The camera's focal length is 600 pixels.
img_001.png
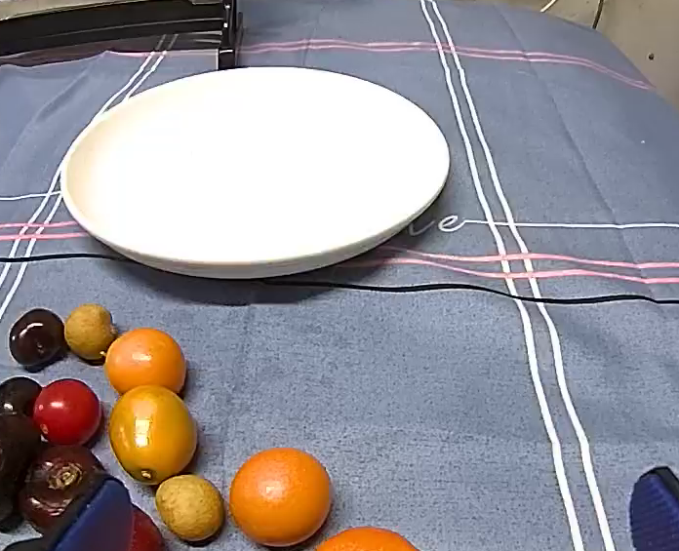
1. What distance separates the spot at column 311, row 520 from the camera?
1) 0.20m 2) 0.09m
1
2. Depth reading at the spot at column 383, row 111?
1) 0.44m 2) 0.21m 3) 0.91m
1
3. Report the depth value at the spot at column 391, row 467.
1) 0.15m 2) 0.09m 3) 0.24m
3
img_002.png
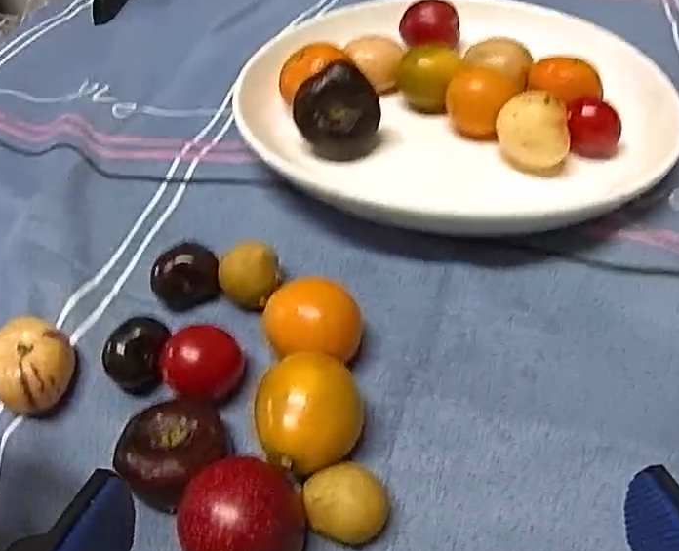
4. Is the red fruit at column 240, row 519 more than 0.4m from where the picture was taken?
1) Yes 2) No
2
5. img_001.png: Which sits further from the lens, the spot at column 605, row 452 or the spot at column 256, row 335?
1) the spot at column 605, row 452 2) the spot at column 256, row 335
2
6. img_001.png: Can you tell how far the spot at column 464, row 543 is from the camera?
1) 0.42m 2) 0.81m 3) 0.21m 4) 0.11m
3
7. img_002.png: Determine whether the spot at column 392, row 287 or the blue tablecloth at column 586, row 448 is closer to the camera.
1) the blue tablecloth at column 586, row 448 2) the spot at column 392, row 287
1
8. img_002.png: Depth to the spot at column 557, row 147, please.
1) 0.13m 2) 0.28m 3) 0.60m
2
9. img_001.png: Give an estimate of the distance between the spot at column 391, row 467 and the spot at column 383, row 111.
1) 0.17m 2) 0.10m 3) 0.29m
3
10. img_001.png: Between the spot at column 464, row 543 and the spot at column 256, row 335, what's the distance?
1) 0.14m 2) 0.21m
1
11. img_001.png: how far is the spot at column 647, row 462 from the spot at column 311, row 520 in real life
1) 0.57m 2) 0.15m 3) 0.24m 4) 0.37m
2
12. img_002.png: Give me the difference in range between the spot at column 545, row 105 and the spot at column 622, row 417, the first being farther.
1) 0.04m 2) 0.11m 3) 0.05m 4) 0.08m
4
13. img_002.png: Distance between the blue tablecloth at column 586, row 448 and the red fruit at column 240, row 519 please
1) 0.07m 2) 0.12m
2
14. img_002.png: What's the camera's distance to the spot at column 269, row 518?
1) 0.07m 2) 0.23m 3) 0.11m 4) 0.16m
4
